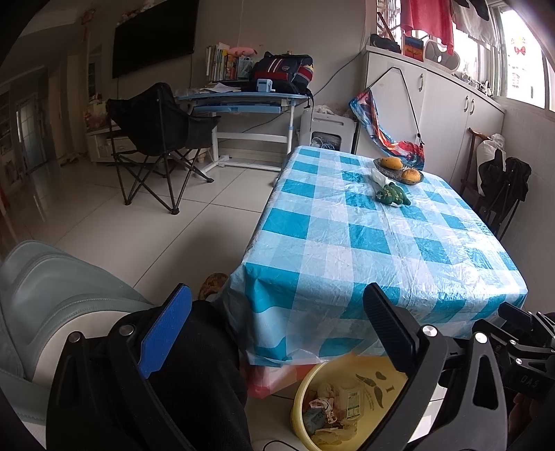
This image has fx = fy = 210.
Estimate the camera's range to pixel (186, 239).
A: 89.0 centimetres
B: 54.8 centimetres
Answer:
A
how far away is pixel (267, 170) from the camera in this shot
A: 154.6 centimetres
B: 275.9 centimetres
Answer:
A
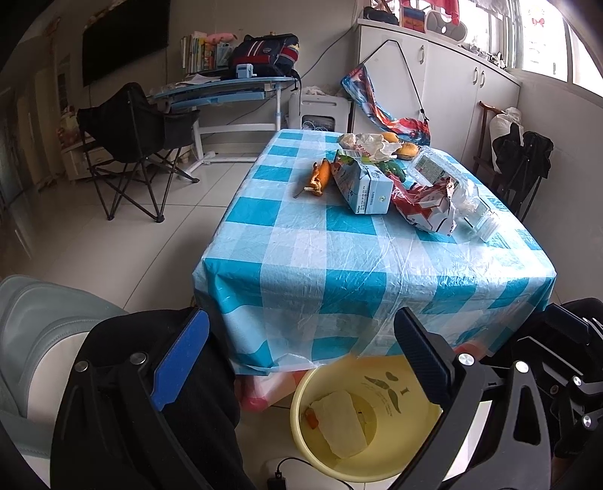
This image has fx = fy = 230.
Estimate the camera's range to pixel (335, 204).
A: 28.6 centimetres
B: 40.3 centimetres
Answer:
A
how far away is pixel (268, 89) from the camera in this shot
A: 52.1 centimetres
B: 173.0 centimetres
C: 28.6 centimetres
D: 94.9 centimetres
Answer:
D
